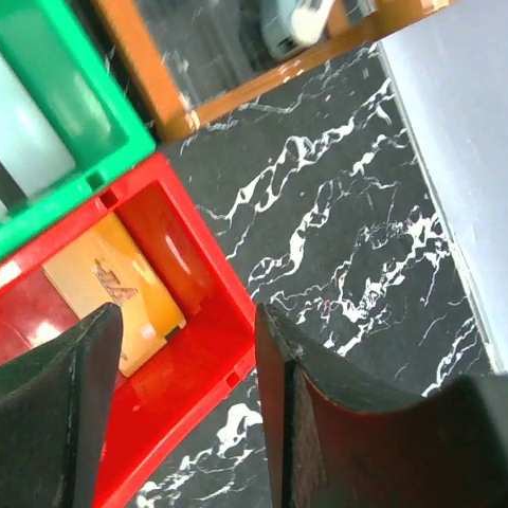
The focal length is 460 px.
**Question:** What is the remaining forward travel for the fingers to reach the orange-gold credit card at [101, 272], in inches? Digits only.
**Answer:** 3.6

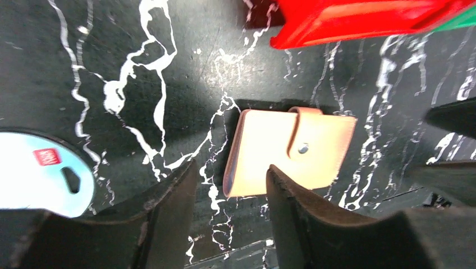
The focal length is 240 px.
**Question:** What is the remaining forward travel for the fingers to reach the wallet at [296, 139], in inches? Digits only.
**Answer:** 1.4

